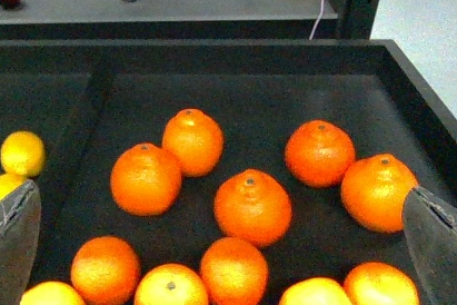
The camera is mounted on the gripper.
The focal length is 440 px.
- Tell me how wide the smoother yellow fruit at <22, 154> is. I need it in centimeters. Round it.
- The smoother yellow fruit at <22, 154> is approximately 7 centimeters in width.
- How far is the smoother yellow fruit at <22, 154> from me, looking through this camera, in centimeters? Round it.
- In this image, the depth of the smoother yellow fruit at <22, 154> is roughly 66 centimeters.
